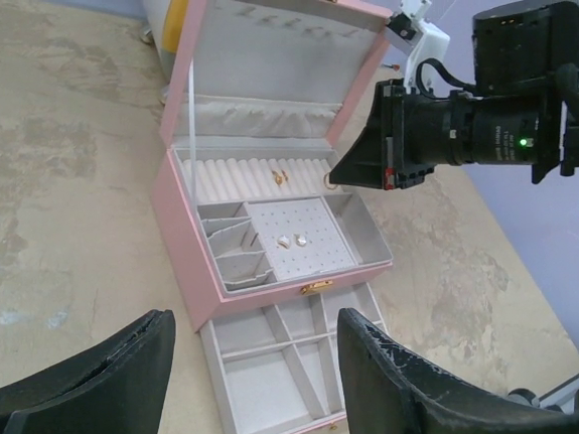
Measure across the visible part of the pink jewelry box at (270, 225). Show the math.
Actual size ≈ 25.2 cm
Opposite edges: (159, 227), (376, 225)
Size in the image = sqrt((376 - 159)^2 + (227 - 225)^2) = 217 px
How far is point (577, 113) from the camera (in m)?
0.298
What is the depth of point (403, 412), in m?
0.074
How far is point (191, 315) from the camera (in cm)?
43.3
